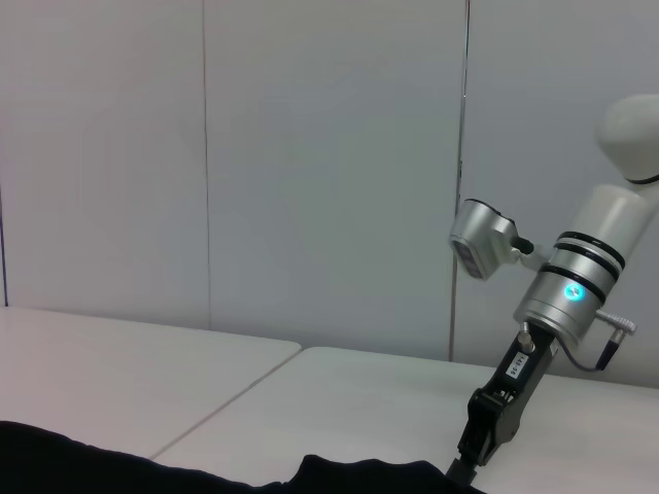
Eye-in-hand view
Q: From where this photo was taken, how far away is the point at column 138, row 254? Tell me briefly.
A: Maybe 98.5 centimeters.
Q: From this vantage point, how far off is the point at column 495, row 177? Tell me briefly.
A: The point at column 495, row 177 sits about 78.8 centimeters away.
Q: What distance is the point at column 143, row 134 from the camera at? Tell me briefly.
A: Looks like 94.8 centimeters.
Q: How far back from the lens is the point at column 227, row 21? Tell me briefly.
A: Maybe 87.7 centimeters.
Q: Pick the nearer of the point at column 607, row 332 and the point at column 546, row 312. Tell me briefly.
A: I'd say the point at column 546, row 312.
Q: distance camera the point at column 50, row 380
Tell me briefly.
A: Its depth is about 74.2 centimeters.
